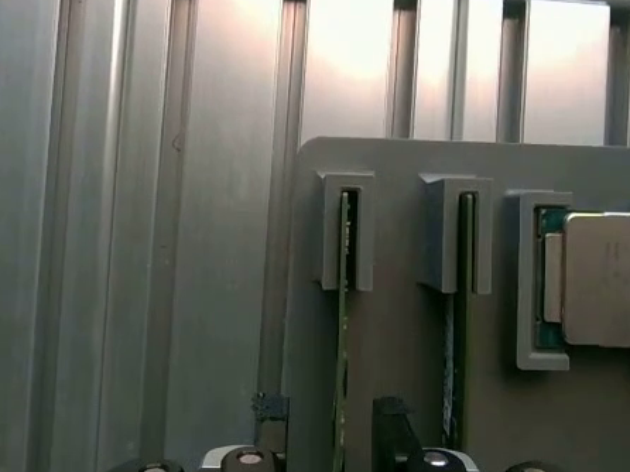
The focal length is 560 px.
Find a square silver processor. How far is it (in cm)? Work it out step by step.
Location: (620, 276)
Edges: (620, 214), (620, 346)
Apparent size = 346 - 214 = 132 px
Real size ≈ 4.3 cm
Distance from the camera = focal length * real size / apparent size = 560 * 4.3 / 132 = 18.2 cm
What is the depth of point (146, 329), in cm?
19.5
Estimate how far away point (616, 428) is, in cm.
19.1
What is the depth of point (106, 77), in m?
0.198
